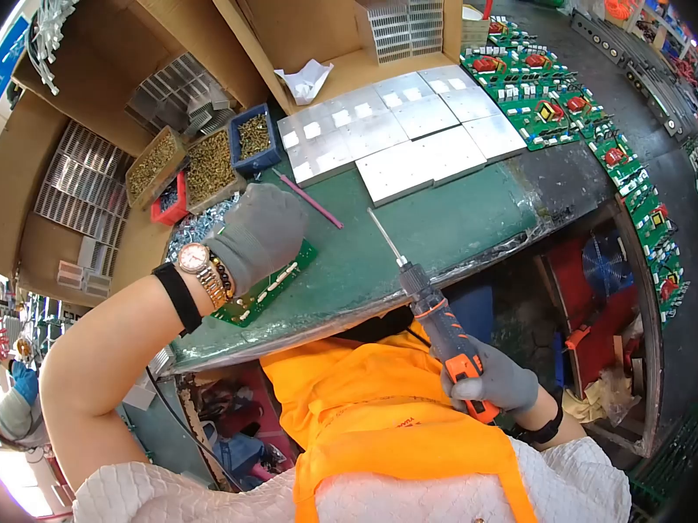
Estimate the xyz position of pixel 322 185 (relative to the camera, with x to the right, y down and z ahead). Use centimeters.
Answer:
(-4.6, -13.5, 46.2)

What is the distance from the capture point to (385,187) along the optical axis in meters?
0.418

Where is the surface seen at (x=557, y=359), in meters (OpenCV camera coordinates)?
(0.925, 0.444, 0.860)

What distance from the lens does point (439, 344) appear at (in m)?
0.277

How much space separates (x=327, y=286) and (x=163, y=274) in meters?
0.266

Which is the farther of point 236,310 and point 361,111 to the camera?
point 361,111

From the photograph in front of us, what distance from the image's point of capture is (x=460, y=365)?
263mm

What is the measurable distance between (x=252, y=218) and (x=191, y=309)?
109mm

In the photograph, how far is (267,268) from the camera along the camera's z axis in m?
0.276

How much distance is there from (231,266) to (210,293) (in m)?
0.035

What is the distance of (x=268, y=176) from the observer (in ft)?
1.614

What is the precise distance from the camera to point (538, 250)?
1.051 metres

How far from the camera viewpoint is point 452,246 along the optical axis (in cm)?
40.5

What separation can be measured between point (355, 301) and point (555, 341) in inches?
39.97

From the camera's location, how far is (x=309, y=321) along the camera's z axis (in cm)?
42.0

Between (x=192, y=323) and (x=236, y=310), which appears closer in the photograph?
(x=192, y=323)

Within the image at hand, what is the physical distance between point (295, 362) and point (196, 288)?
390 mm

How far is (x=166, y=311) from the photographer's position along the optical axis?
19.3 cm

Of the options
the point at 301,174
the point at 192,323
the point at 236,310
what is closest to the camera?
the point at 192,323

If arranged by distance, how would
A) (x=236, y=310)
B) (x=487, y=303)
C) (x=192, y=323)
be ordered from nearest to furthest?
(x=192, y=323), (x=236, y=310), (x=487, y=303)

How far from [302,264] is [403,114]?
329 mm

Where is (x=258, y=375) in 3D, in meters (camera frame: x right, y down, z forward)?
(-0.304, 0.389, 0.812)

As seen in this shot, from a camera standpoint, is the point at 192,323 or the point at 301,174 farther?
the point at 301,174
